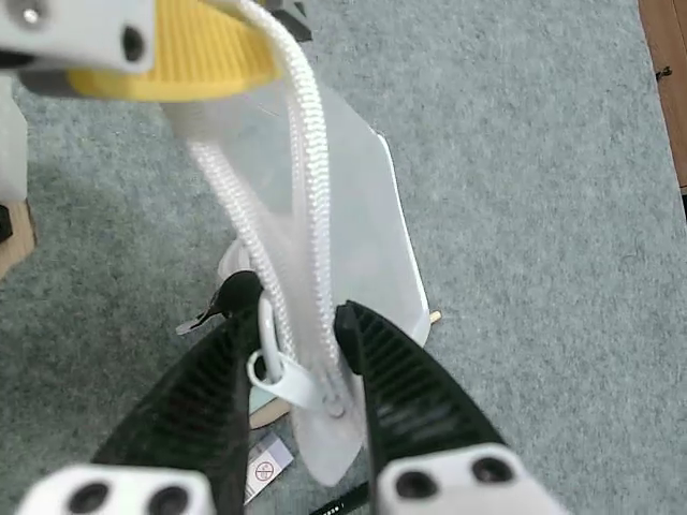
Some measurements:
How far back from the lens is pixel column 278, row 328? about 13.0 cm
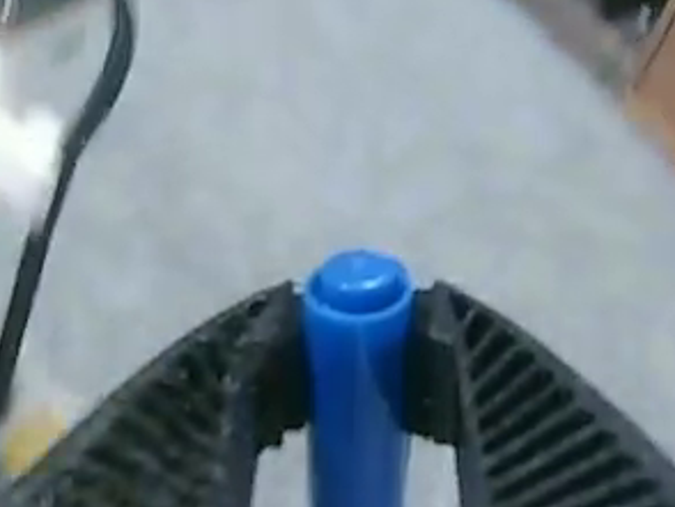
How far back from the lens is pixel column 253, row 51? about 57.2 cm
